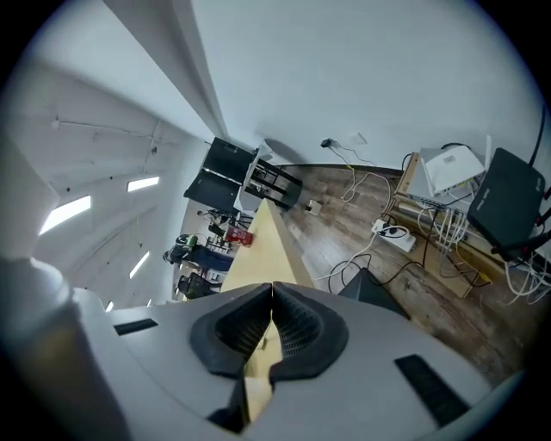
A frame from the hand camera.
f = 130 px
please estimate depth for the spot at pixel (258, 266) About 12 inches.
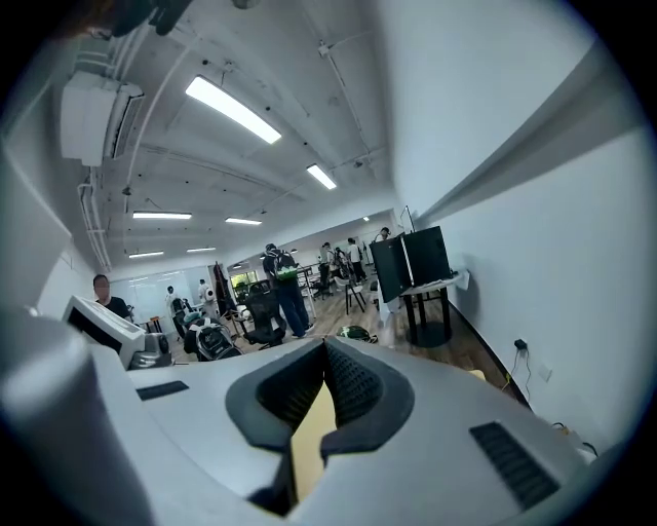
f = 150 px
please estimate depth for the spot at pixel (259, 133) About 58 inches.
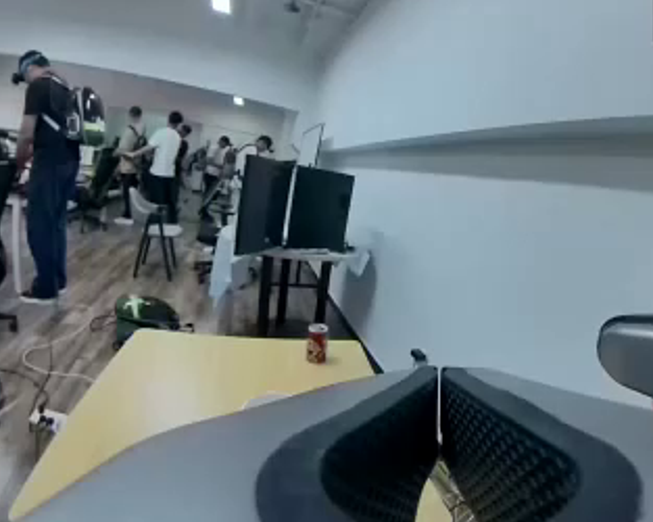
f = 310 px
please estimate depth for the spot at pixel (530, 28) About 29 inches.
